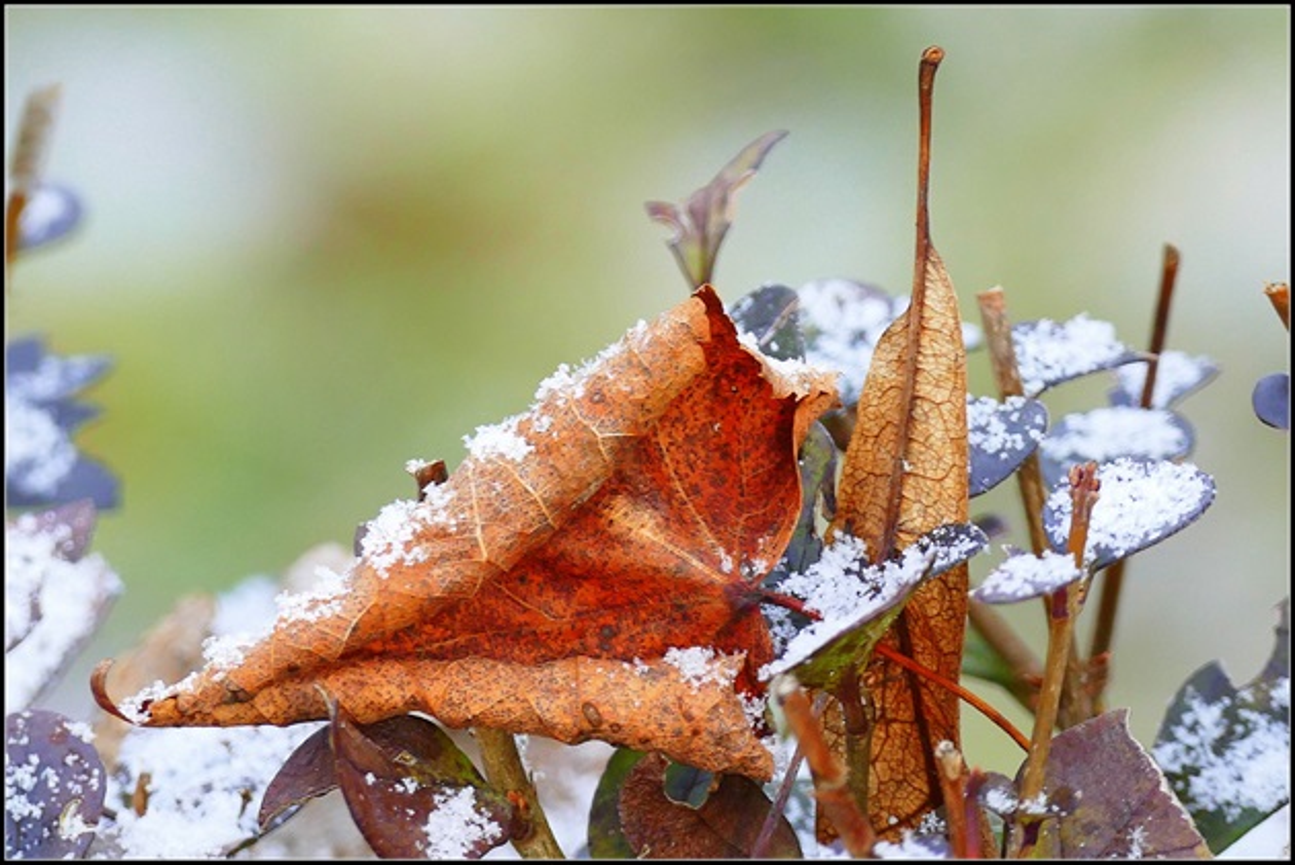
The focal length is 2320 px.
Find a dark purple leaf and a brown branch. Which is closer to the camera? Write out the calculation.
Dark purple leaf: pixel (416, 790), depth: about 18.1 cm
Brown branch: pixel (825, 771), depth: about 15.8 cm
Comparison: 15.8 < 18.1
Closer: brown branch
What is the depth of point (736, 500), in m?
0.184
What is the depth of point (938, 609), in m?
0.190
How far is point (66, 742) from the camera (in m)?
0.202
